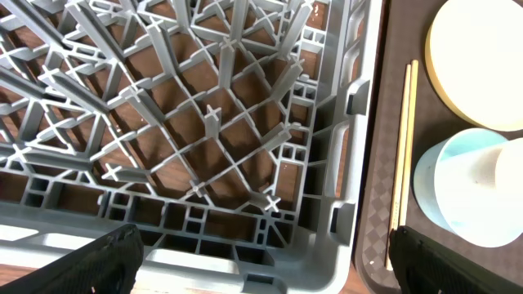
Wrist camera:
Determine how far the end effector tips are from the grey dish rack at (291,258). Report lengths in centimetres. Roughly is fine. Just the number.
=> 15
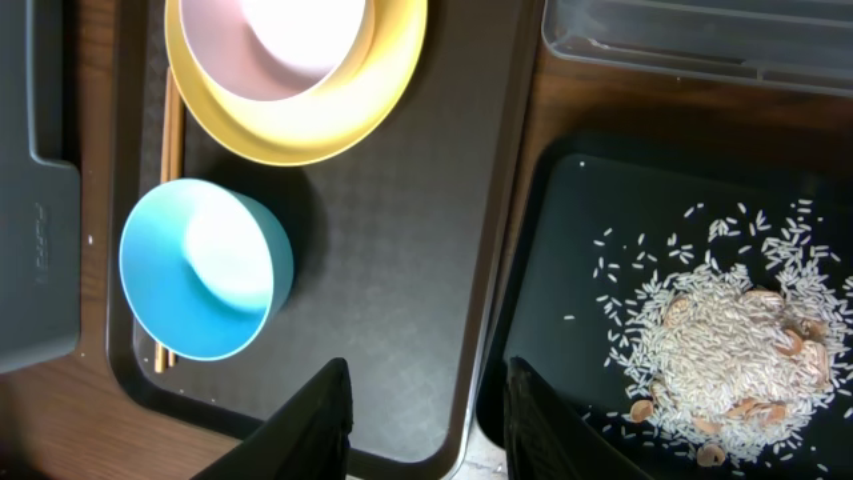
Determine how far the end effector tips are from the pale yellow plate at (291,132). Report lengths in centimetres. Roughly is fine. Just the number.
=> 25
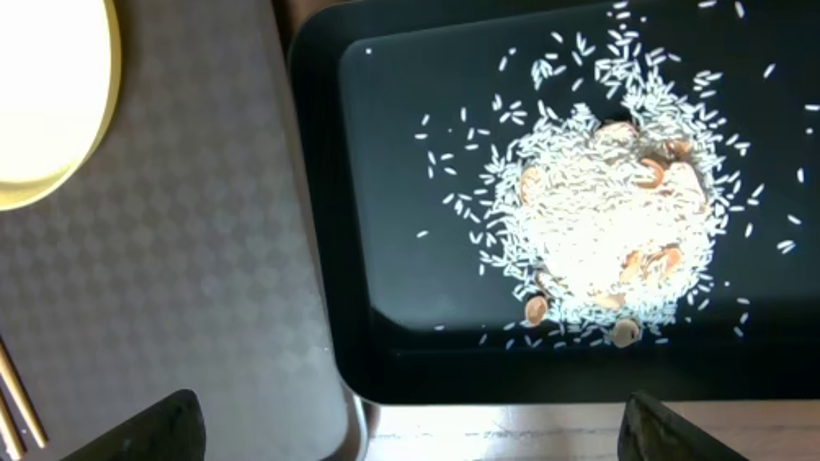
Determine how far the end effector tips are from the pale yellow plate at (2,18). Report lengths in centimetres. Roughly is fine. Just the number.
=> 33
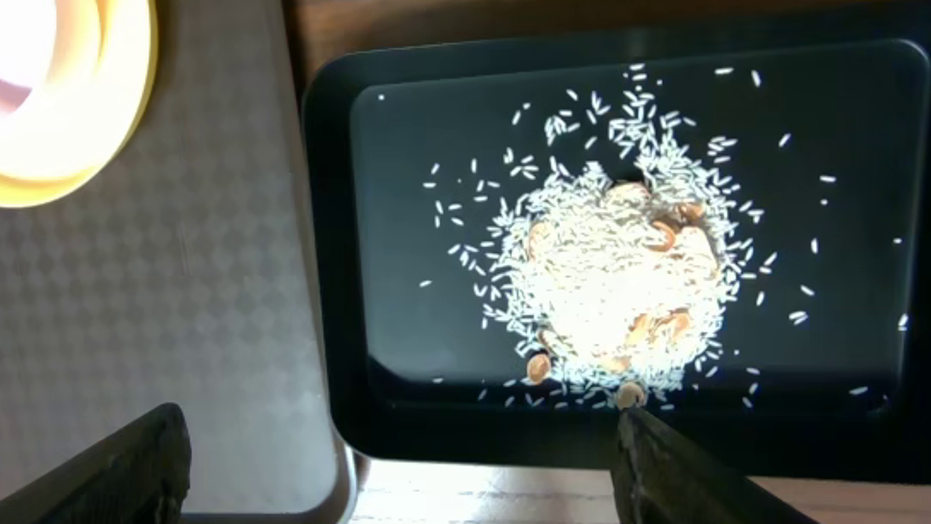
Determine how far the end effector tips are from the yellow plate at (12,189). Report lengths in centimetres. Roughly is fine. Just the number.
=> 31
